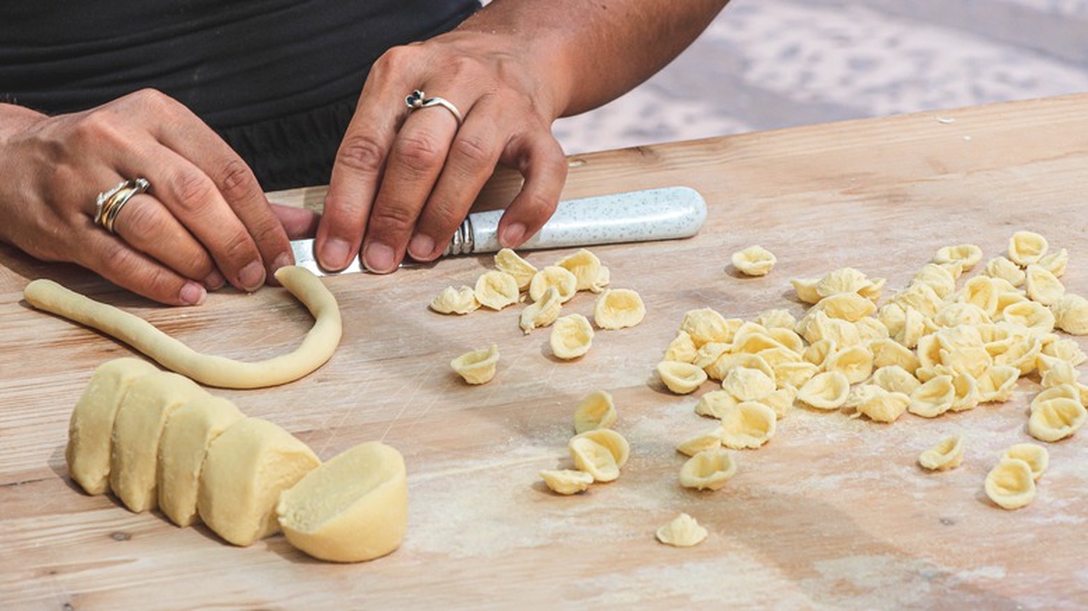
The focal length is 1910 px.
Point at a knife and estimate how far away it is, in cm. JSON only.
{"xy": [568, 226], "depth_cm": 77.1}
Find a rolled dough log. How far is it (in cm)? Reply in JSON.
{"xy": [193, 359], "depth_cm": 68.5}
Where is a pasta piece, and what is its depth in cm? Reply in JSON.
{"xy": [878, 402], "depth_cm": 65.2}
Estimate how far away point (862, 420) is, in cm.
65.8
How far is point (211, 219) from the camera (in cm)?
72.6
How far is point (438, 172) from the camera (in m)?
0.751
